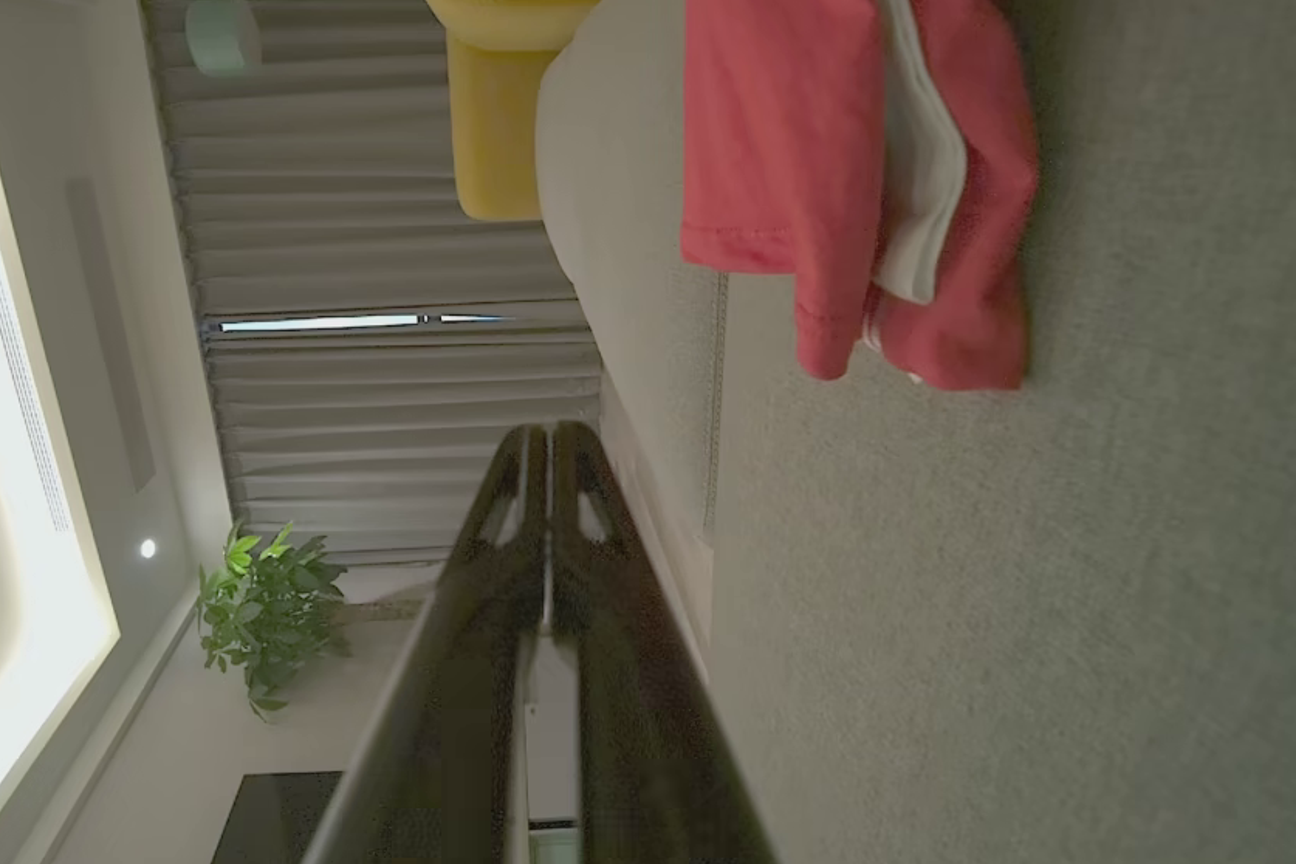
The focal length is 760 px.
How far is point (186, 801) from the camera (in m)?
2.88
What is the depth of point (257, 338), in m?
3.87
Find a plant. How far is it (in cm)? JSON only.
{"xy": [268, 598], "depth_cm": 335.5}
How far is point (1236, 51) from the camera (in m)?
0.12
